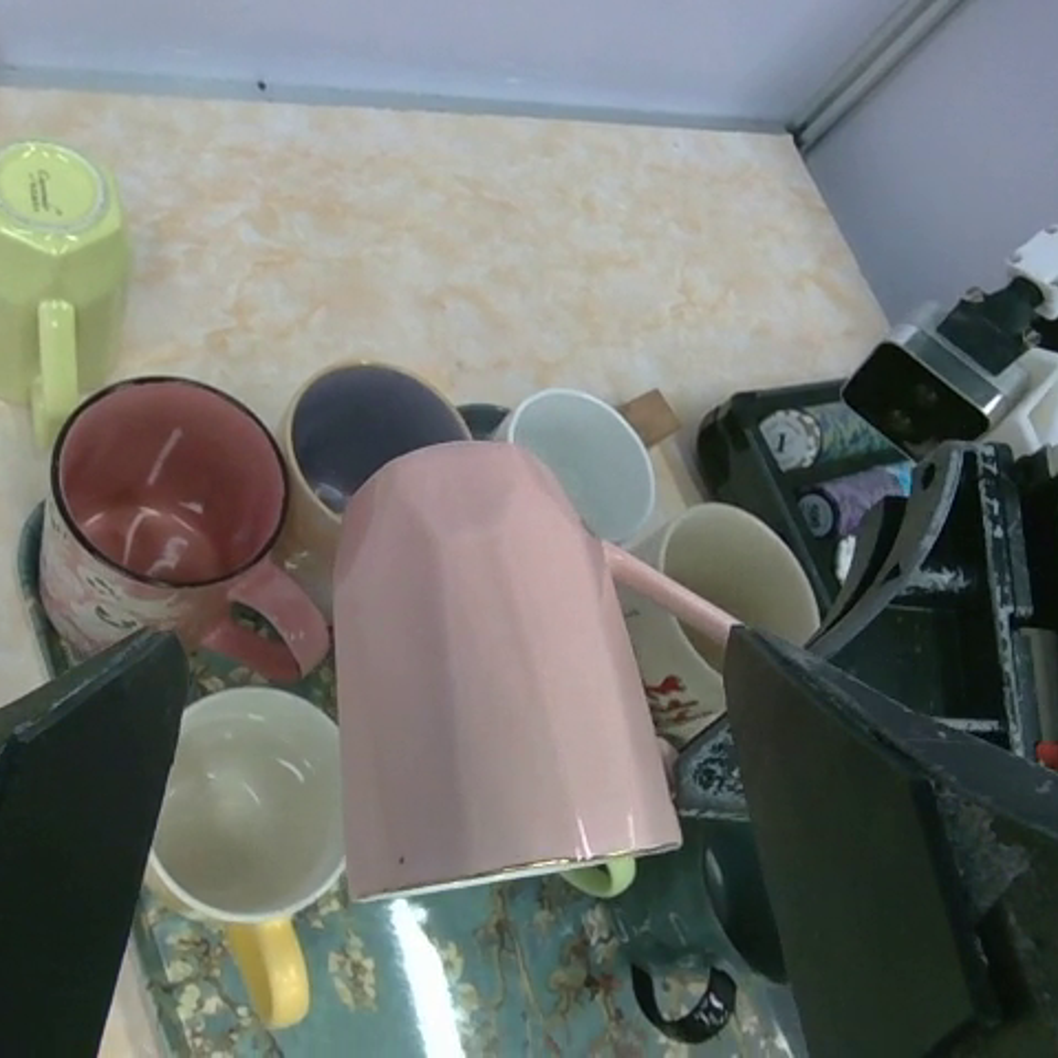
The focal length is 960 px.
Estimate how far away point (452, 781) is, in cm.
21.2
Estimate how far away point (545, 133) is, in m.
0.723
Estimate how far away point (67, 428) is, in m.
0.343
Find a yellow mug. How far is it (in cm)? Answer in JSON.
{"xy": [36, 243], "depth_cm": 38.4}
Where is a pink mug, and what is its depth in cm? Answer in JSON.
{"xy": [497, 739], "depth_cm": 21.3}
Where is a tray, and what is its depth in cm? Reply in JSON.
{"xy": [472, 970], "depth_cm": 44.6}
